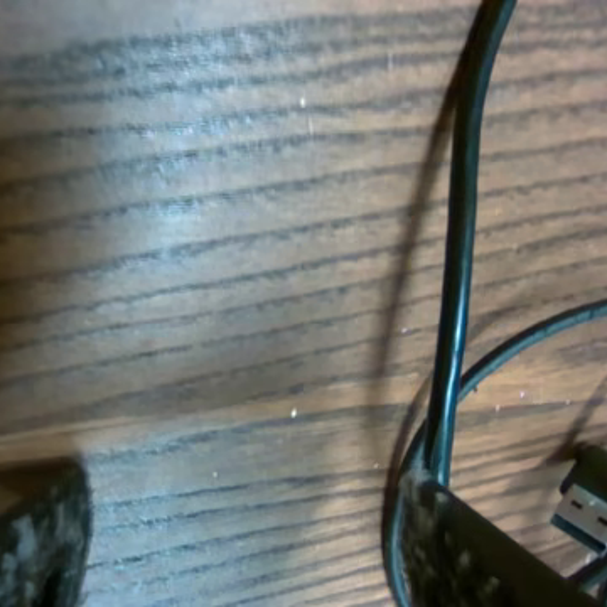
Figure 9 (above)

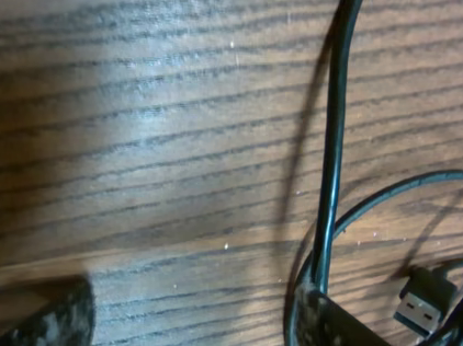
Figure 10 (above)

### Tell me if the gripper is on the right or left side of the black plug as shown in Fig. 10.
Left

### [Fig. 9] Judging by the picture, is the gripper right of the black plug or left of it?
Left

